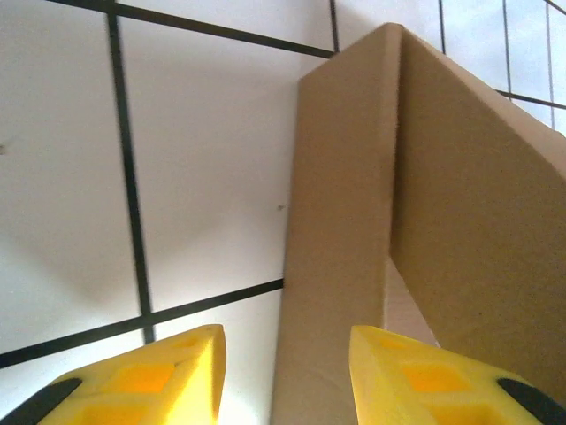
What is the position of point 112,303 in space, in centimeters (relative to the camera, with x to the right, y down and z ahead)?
(-5.3, 2.8, 10.8)

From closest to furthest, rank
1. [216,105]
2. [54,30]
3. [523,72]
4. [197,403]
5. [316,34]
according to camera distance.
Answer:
1. [197,403]
2. [54,30]
3. [216,105]
4. [316,34]
5. [523,72]

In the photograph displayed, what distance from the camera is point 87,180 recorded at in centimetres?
10.5

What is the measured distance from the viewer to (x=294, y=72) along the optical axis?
152 mm

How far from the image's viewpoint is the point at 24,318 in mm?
95

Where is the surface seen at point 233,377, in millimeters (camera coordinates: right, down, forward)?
(-18, 62, 133)

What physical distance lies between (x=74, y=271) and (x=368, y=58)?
0.12 m

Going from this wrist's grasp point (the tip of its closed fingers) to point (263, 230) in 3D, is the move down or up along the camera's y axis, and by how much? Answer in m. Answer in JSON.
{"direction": "up", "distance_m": 0.028}

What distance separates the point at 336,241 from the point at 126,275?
0.07 metres

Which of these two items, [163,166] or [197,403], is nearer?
[197,403]

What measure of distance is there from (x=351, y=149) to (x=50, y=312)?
105 mm

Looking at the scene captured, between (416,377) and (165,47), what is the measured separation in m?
0.12

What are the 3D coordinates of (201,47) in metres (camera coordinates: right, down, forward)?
(-0.029, -0.061, 0.127)

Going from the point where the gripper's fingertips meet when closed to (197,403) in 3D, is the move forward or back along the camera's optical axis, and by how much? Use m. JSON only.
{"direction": "back", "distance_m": 0.026}

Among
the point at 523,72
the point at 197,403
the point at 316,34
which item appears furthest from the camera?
the point at 523,72

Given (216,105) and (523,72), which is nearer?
(216,105)

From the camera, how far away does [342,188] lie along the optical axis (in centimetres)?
12.1

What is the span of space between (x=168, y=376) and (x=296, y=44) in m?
0.14

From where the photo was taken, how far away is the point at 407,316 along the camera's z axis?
183 millimetres

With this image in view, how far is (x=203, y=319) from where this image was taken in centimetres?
12.6

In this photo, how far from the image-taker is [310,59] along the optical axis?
0.517ft

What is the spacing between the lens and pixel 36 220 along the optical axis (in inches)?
3.82

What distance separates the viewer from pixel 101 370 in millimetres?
67

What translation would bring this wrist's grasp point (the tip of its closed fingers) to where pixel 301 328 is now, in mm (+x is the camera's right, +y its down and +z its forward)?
(6, 8, 37)

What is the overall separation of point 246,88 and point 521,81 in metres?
0.28

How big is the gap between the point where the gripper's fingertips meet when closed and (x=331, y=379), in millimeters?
32

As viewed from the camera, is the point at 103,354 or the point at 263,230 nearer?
the point at 103,354
